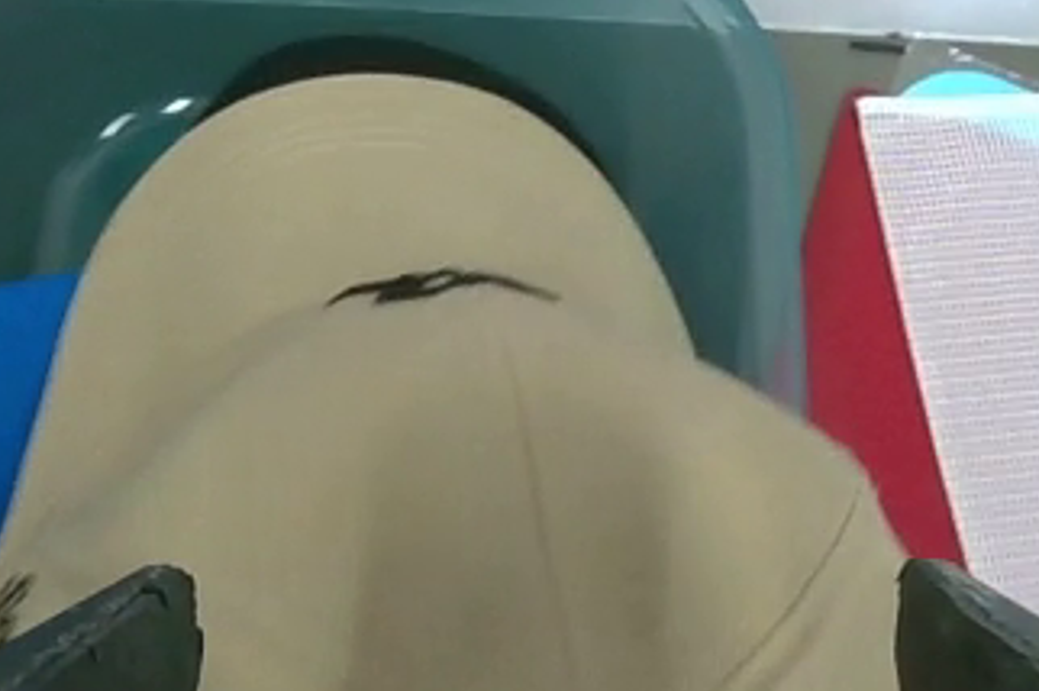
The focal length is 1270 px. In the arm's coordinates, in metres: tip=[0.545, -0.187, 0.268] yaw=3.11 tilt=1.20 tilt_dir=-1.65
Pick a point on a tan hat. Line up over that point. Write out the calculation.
Tan hat: at (550, 605)
Where the gripper would land: (505, 656)
Gap right in the image ~ 0.007 m
Gap up in the image ~ 0.008 m
Image right, in the arm's axes = (cos(yaw), sin(yaw)) = (cos(3.11), sin(3.11)) = (-1.000, 0.032)
Image up, in the arm's axes = (-sin(yaw), cos(yaw)) = (-0.032, -1.000)
Move = gap right * image right + gap up * image up = 0.007 * (-1.000, 0.032) + 0.008 * (-0.032, -1.000) = (-0.007, -0.008) m
Goal = tip + move = (0.545, -0.187) + (-0.007, -0.008) = (0.538, -0.195) m
Distance to move = sqrt((-0.007)**2 + (-0.008)**2) = 0.011 m
Lined up before moving (within 0.02 m)? 0.011 < 0.02, so yes
